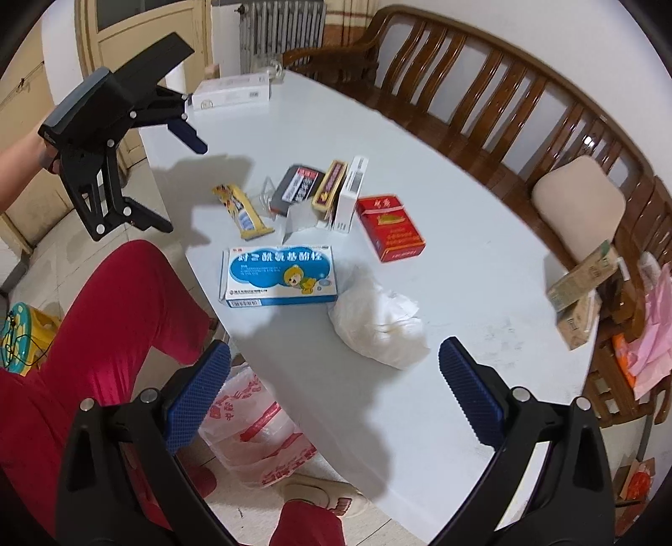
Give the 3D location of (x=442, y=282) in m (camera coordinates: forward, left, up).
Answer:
(0.294, -0.127, -0.015)

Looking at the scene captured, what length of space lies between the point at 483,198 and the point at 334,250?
0.304 meters

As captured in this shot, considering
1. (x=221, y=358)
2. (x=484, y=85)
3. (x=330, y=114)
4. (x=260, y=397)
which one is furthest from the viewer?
(x=484, y=85)

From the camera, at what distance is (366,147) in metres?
0.427

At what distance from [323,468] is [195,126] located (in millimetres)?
901

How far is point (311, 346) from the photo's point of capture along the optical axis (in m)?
0.239

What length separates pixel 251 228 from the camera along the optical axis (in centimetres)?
27.5

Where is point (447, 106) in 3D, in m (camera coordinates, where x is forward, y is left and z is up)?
(1.056, -0.574, 0.850)

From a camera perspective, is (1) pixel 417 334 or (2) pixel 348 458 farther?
(1) pixel 417 334

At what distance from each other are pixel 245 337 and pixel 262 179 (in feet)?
0.753

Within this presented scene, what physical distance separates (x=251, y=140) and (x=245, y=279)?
297 mm

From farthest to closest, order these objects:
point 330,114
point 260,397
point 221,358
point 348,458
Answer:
point 260,397, point 330,114, point 348,458, point 221,358

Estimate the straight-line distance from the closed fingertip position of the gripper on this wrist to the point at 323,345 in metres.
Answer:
0.118

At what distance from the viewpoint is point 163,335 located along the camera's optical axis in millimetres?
391

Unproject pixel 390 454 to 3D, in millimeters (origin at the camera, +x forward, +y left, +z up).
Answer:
(190, -50, -170)

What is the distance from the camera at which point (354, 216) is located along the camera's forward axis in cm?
33.1

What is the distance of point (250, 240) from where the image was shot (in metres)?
0.292

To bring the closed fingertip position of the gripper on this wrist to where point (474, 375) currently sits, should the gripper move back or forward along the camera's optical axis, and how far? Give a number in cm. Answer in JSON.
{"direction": "back", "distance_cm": 5.1}

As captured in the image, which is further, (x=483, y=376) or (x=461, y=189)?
(x=461, y=189)

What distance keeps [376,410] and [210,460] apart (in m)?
0.648

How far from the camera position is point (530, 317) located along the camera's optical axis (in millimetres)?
282

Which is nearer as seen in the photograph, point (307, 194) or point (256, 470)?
point (307, 194)

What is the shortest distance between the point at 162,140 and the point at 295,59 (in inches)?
32.85

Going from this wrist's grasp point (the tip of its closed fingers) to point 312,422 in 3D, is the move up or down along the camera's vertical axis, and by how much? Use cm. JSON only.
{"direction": "down", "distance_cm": 10.0}

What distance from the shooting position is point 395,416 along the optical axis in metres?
0.210

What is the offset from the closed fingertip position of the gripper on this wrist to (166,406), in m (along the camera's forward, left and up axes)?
(-0.070, 0.054, -0.006)

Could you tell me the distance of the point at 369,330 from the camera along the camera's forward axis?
0.762 ft
